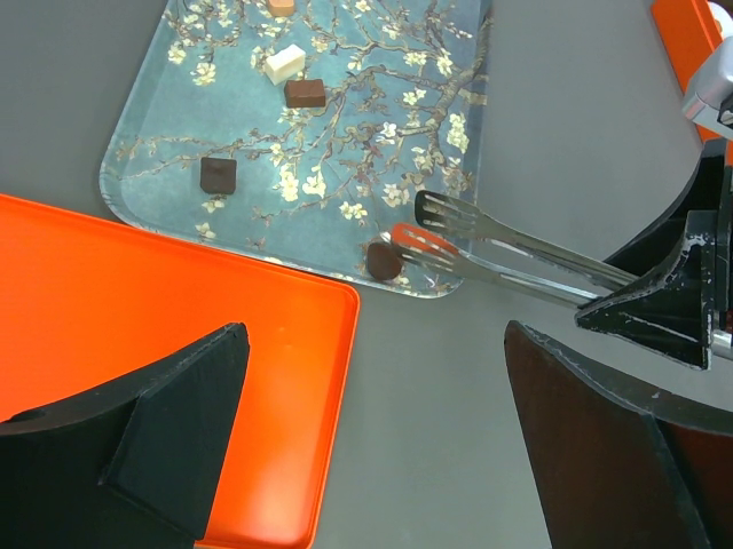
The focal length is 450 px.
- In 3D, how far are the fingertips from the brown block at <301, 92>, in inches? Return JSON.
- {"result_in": 12.3}
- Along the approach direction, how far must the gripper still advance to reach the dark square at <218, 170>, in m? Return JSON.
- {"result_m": 0.207}
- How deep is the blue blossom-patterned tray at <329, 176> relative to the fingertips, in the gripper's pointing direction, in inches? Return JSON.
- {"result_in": 9.4}
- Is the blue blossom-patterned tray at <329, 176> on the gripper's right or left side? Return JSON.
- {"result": "left"}
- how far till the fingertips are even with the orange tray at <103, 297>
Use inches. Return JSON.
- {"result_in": 4.4}
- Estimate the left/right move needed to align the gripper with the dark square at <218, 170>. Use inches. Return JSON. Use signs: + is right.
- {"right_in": -4.9}
